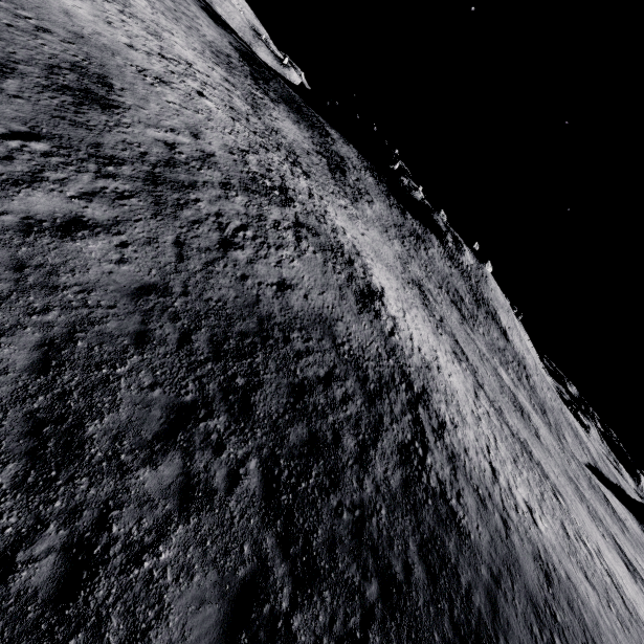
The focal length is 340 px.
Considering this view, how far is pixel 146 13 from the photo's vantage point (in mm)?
27162

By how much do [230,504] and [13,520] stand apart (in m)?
3.85

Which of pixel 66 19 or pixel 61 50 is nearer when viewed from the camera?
pixel 61 50

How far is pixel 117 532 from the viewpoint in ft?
20.1

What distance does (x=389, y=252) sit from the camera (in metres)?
45.0

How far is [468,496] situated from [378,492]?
5.99 m

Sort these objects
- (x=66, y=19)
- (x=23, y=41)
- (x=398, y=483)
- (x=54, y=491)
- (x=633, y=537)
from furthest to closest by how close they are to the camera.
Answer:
1. (x=633, y=537)
2. (x=66, y=19)
3. (x=23, y=41)
4. (x=398, y=483)
5. (x=54, y=491)

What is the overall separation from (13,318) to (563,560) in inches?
976

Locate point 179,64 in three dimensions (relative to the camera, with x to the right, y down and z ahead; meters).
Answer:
(-10.47, -18.99, 24.64)

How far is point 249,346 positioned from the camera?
11423 mm

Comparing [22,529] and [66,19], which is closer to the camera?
[22,529]

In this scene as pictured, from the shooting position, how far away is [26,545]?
5.34 metres

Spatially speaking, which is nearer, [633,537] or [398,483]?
[398,483]

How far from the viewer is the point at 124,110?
15.0 meters

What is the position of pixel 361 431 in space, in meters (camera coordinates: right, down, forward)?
(1.49, 4.06, 12.39)

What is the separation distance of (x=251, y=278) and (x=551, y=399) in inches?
3011

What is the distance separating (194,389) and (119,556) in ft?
12.7

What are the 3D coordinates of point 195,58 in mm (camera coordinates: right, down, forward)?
(-11725, -24498, 31031)

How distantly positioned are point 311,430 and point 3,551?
285 inches

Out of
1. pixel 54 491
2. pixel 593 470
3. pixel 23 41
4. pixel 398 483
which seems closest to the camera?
pixel 54 491

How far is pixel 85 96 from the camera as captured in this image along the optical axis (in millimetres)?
13585

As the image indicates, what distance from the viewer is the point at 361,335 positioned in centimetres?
1771

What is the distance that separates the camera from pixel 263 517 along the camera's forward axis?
8018 mm
